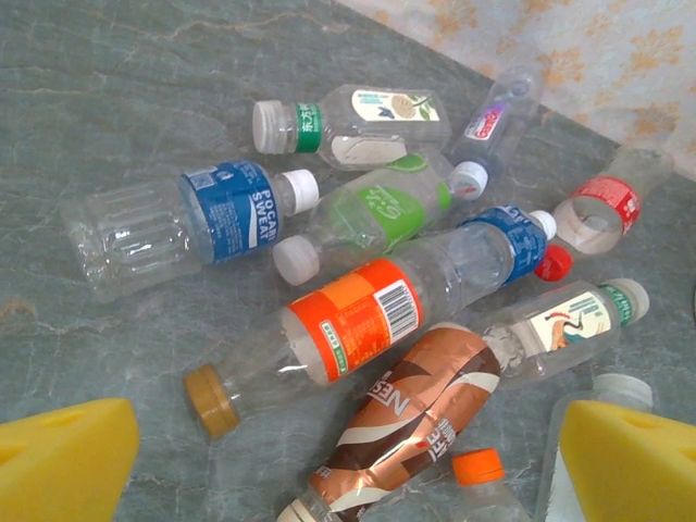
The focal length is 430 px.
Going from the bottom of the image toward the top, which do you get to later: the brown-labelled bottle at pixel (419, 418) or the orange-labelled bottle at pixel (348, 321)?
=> the orange-labelled bottle
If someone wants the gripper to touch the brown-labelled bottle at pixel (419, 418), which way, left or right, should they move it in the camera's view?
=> right
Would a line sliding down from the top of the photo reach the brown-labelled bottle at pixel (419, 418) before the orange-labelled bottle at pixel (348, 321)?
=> no
